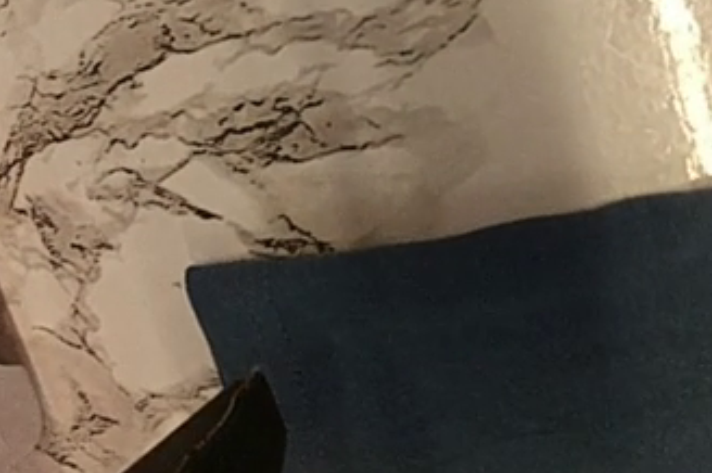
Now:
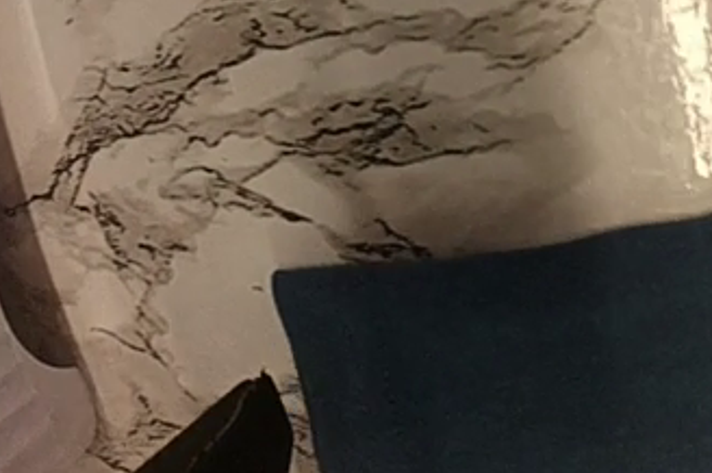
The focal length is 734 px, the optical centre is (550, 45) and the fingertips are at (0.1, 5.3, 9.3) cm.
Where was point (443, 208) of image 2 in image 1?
[342, 203]
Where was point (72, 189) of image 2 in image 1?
[11, 193]
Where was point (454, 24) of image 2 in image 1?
[346, 23]
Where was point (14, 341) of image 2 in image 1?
out of view
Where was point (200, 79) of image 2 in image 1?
[119, 84]
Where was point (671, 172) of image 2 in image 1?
[564, 163]
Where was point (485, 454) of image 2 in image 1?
[397, 450]
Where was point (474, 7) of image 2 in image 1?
[363, 6]
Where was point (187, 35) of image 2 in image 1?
[106, 43]
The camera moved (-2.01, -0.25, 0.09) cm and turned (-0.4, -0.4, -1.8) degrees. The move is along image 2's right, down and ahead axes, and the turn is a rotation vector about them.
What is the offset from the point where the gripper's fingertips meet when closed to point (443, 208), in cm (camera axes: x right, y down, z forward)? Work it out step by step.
Match in image 1: (342, 203)
Lens distortion: small
With the camera's turn undone = (342, 203) rotated by (0.4, 0.4, 1.8) degrees = (343, 191)
Disparity in x = 343 − 443 = -100 px
Pixels from centre = 343 − 550 = -207 px
Depth = (focal length × move right − pixels from centre × move ahead) / disparity = (734 × (-2.01) − (-207) × 0.09) / (-100) = (-1475.34 − (-18.63)) / (-100) = -1456.71 / (-100) = 14.6 cm
Right of the camera = (x − centre x) × depth / focal length = (443 − 550) × 14.6 / 734 = -2.1 cm
Down from the camera = (y − centre y) × depth / focal length = (208 − 45) × 14.6 / 734 = 3.2 cm
Offset = (right, down, depth) − fingertips = (-2.1, 3.2, 14.6) − (0.1, 5.3, 9.3) = (-2.2, -2.1, 5.3) cm
Between the fingers? no
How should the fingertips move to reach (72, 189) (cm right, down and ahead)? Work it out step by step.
Match in image 1: (11, 193)
Lens distortion: too large to triangulate
Depth by eye ≈ 14.1 cm
Right of the camera ≈ -10.9 cm
Down from the camera ≈ 3.3 cm
Offset = (right, down, depth) − fingertips = (-10.9, 3.3, 14.1) − (0.1, 5.3, 9.3) = (-11.0, -2.0, 4.8) cm
Between the fingers? no
